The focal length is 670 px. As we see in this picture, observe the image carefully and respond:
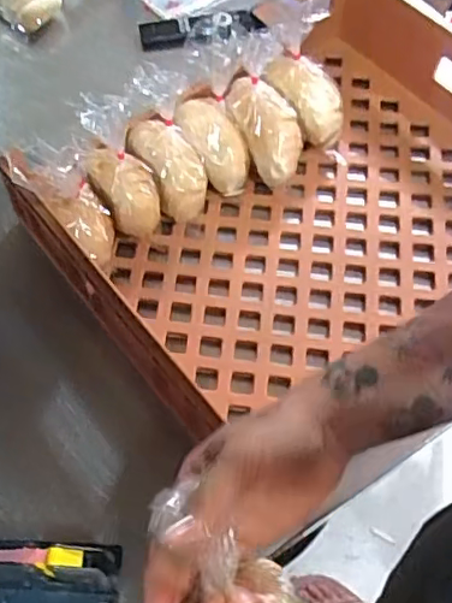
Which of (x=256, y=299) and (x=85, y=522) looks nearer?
(x=85, y=522)

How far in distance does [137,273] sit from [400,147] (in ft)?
1.248

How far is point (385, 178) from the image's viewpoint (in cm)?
85.5

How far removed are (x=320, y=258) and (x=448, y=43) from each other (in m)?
0.298

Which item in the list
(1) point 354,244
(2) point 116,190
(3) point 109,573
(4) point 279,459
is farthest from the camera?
(1) point 354,244

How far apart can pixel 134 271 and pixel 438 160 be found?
1.344ft

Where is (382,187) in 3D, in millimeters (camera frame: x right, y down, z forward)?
(193, -141, 848)

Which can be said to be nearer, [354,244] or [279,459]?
[279,459]

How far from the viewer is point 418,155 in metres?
0.872

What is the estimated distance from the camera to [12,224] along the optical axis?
833 mm

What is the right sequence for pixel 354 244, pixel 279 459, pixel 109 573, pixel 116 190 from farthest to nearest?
pixel 354 244, pixel 116 190, pixel 109 573, pixel 279 459

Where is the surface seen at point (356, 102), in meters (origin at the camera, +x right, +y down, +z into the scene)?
(0.173, -0.264, 0.915)

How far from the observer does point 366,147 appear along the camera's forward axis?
0.872m

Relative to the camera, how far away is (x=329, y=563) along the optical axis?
1.249 metres

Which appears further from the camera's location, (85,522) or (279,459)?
(85,522)

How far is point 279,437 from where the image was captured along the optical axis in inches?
15.70

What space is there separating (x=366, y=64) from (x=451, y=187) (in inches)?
8.24

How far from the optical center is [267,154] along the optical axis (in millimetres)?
788

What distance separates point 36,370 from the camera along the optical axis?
0.745 metres

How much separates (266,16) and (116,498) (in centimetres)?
71.9

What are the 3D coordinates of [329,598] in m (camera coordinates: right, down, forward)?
(0.186, 0.535, 1.205)

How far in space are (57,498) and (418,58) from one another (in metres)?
0.673

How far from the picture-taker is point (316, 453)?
1.318 ft
